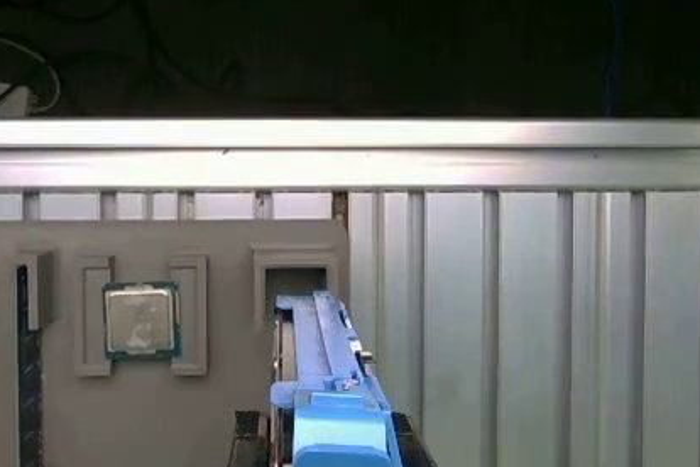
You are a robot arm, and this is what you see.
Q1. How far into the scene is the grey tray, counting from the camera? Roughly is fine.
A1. 34 cm

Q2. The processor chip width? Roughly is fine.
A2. 4 cm

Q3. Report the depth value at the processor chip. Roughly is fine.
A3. 33 cm

